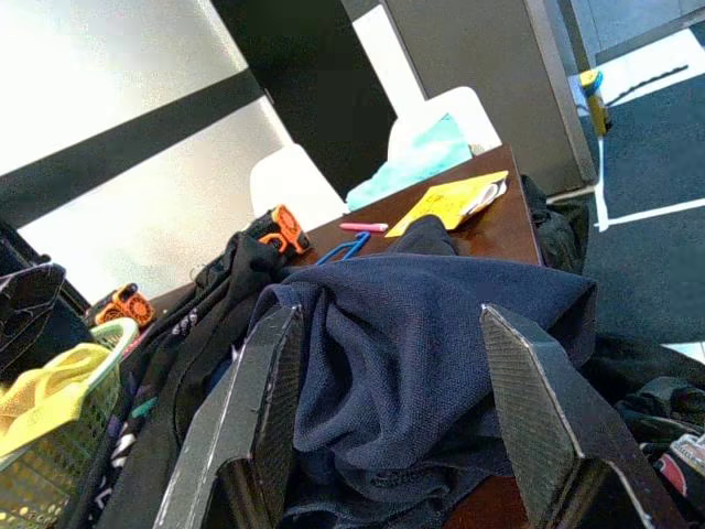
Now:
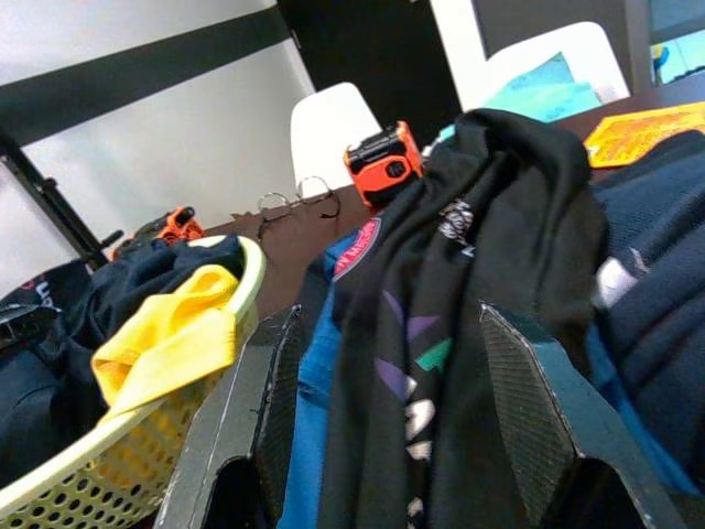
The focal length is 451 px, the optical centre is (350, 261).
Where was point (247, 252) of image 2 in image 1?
[123, 331]
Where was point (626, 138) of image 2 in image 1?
[429, 209]
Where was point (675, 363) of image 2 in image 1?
hidden
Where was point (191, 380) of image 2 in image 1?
[43, 434]
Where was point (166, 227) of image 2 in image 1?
[111, 303]
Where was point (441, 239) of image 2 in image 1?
[171, 334]
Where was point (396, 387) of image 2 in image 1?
[114, 428]
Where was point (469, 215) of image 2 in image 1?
[195, 316]
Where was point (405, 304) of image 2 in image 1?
[140, 378]
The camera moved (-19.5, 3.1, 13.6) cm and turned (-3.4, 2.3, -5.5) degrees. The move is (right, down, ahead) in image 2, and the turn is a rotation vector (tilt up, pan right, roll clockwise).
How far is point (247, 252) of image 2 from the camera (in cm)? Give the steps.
In image 1: (123, 331)
Lens distortion: small
Without the rotation = (123, 331) rotated by (3.4, -2.3, 5.5) degrees = (97, 282)
Shift in x = 97 - 247 = -150 px
Pixels from centre = 97 - 350 = -253 px
Depth = (focal length · move right - pixels from centre · move ahead) / shift = (451 · (-19.5) - (-253) · 13.6) / (-150) = (-8794.5 - (-3440.8)) / (-150) = -5353.7 / (-150) = 35.7 cm
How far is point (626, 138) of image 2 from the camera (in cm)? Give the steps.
In image 1: (429, 209)
Lens distortion: small
Without the rotation = (429, 209) rotated by (3.4, -2.3, 5.5) degrees = (417, 189)
Shift in x = 417 - 626 = -209 px
Pixels from centre = 417 - 350 = 67 px
Depth = (focal length · move right - pixels from centre · move ahead) / shift = (451 · (-19.5) - 67 · 13.6) / (-209) = (-8794.5 - 911.2) / (-209) = -9705.7 / (-209) = 46.4 cm
